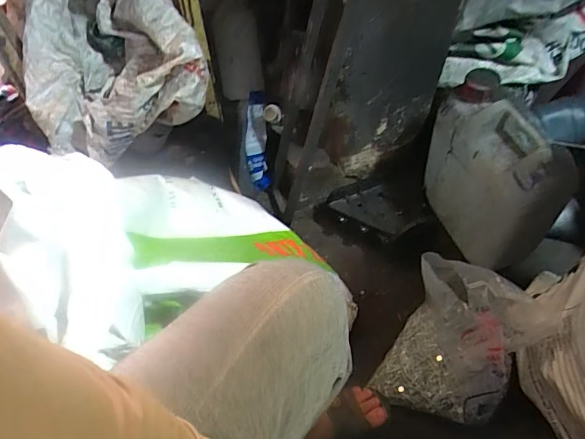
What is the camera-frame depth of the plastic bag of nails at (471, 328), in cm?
64.4
